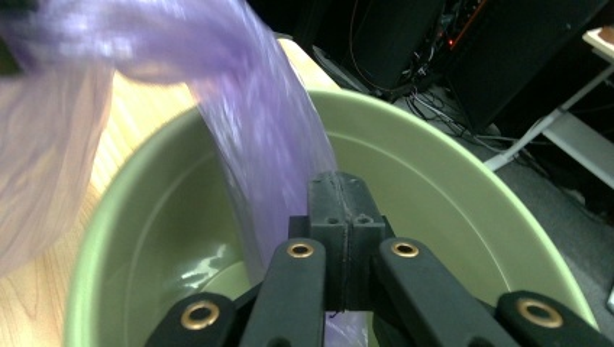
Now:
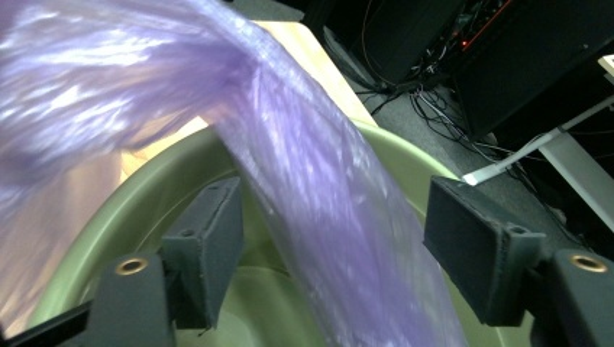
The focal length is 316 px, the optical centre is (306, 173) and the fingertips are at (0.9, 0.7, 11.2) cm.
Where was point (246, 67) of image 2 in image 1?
[247, 61]
